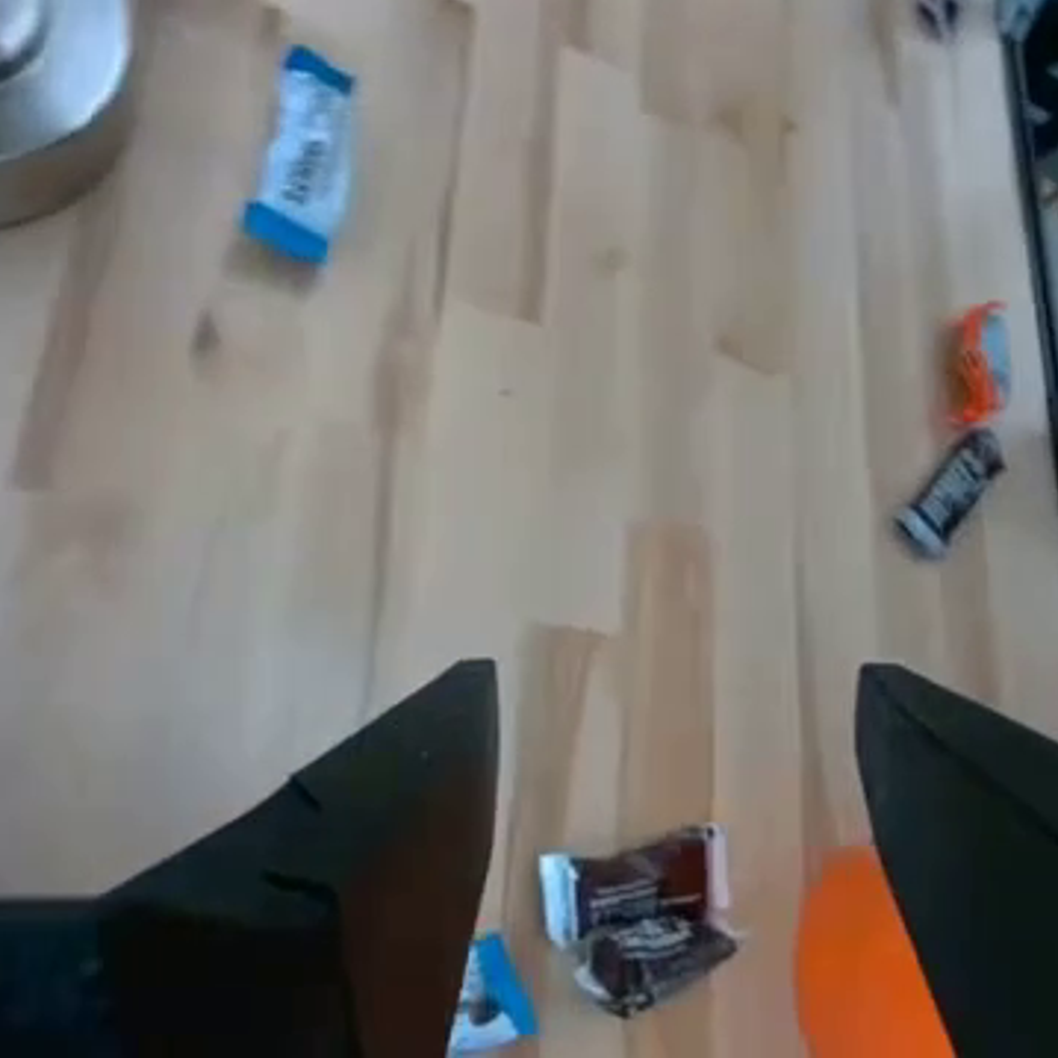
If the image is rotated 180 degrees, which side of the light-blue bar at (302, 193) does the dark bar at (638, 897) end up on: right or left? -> left
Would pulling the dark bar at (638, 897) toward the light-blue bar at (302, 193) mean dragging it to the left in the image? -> yes
